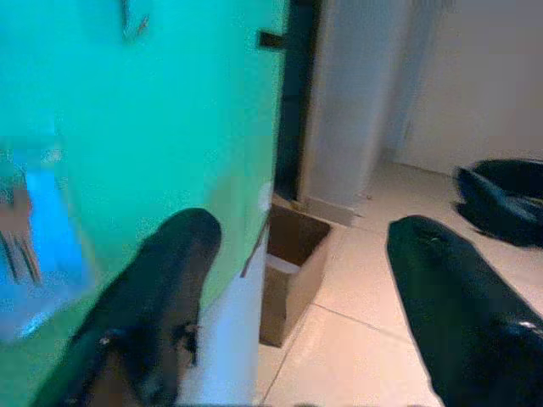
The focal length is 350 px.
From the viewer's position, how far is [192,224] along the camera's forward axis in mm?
91

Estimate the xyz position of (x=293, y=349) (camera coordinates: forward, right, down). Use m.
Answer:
(0.958, 0.054, 0.403)

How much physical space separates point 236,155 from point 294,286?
2.006 feet

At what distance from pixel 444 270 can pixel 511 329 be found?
1.6 centimetres

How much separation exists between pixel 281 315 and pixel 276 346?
11.3 cm

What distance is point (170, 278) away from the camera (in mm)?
67

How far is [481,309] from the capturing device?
0.062 metres

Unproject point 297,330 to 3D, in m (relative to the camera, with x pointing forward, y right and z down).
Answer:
(1.010, 0.069, 0.367)

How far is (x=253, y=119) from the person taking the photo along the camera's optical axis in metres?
0.367

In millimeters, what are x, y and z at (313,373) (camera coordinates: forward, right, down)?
(910, 105, 446)

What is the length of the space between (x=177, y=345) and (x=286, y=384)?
3.023 ft

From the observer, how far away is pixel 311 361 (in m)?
0.937

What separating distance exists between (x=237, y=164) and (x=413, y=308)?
0.291 m

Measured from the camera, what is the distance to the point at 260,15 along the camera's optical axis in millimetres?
325

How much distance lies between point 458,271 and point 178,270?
0.056 metres

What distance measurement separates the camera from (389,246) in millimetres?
104

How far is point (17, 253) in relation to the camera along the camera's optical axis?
163 millimetres

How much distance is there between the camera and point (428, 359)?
0.256 ft
